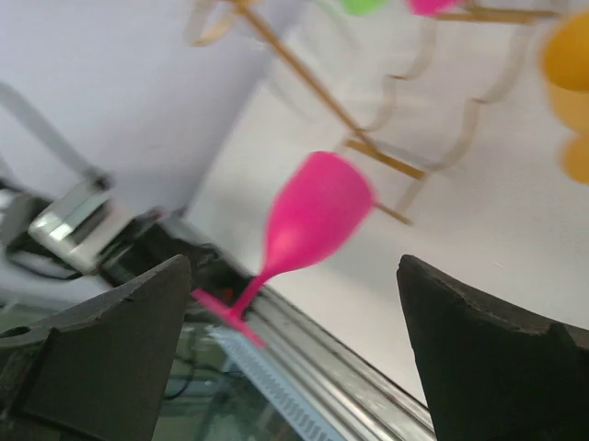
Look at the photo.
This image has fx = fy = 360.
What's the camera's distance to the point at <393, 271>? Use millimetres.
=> 477 mm
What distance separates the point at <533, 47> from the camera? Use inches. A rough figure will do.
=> 18 in
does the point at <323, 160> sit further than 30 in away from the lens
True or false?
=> false
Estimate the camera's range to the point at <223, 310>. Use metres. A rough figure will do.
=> 0.30 m
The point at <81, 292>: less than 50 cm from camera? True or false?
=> false
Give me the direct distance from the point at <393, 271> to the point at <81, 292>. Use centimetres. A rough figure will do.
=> 70 cm
